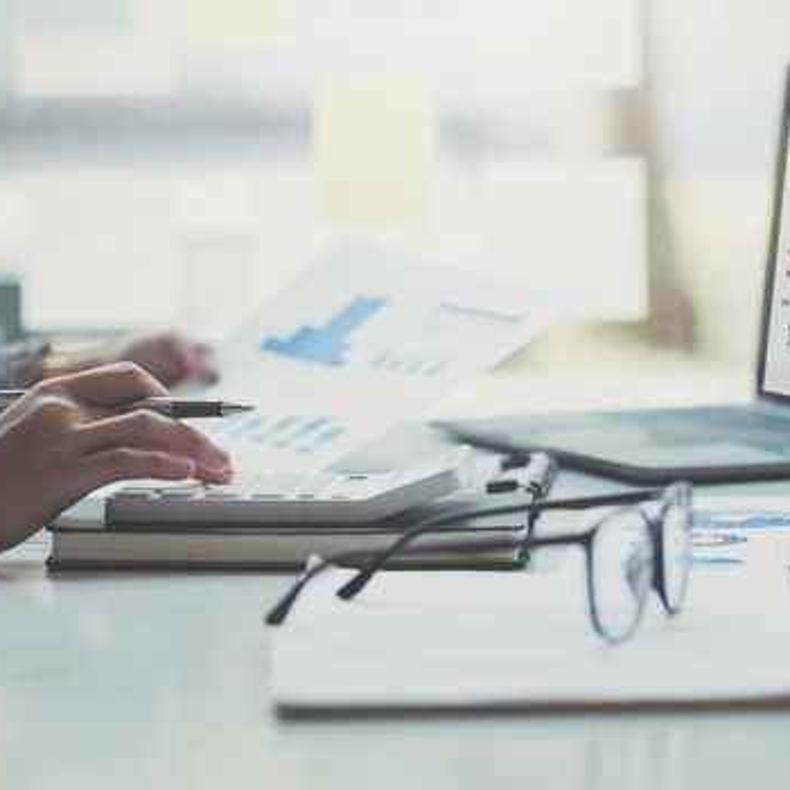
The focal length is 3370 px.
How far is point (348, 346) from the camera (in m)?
1.563
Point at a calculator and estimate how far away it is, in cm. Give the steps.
Pixel: (294, 495)
Endpoints: (104, 513), (470, 481)
Apparent size = √((470 - 104)² + (513 - 481)²) = 367 px
Actual size ≈ 14.5 cm
Distance = focal length × actual size / apparent size = 3370 × 14.5 / 367 = 133.1 cm
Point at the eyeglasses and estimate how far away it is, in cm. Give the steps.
Pixel: (608, 551)
Endpoints: (301, 574), (689, 547)
Apparent size = √((689 - 301)² + (574 - 547)²) = 389 px
Actual size ≈ 13.4 cm
Distance = focal length × actual size / apparent size = 3370 × 13.4 / 389 = 116.1 cm
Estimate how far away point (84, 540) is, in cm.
131.6
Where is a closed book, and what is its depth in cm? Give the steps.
Pixel: (285, 540)
Endpoints: (50, 549), (524, 531)
Apparent size = √((524 - 50)² + (549 - 531)²) = 474 px
Actual size ≈ 18.4 cm
Distance = focal length × actual size / apparent size = 3370 × 18.4 / 474 = 130.8 cm
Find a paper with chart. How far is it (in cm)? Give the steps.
Pixel: (362, 353)
Endpoints: (199, 425), (560, 294)
Apparent size = √((560 - 199)² + (425 - 294)²) = 384 px
Actual size ≈ 17.6 cm
Distance = focal length × actual size / apparent size = 3370 × 17.6 / 384 = 154.5 cm
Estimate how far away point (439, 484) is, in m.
1.336
